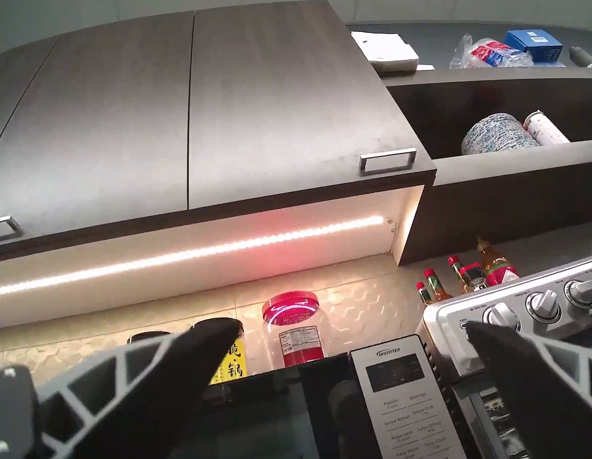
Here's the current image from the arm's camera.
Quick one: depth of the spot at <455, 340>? 0.420m
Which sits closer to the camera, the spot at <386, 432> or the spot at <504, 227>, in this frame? the spot at <386, 432>
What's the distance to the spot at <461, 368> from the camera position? 0.398m
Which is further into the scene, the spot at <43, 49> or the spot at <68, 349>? the spot at <43, 49>
